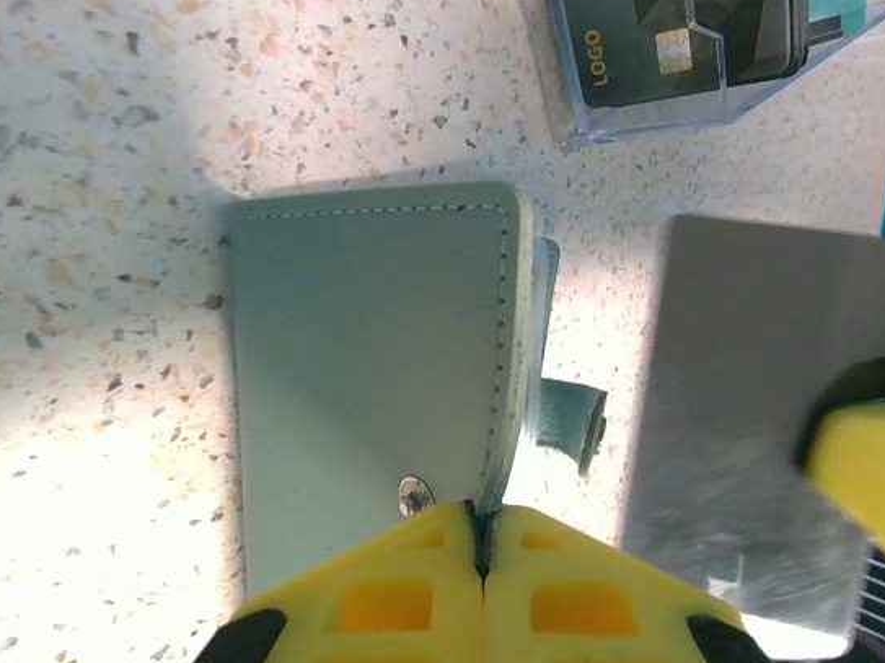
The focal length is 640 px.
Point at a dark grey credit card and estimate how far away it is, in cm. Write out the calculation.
Position in the image: (644, 49)
Edge pixels: (566, 13), (807, 13)
Apparent size = 807 - 566 = 241 px
Actual size ≈ 6.2 cm
Distance = focal length · actual size / apparent size = 640 · 6.2 / 241 = 16.5 cm
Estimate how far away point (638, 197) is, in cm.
23.3
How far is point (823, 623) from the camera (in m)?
0.125
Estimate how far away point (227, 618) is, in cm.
14.2
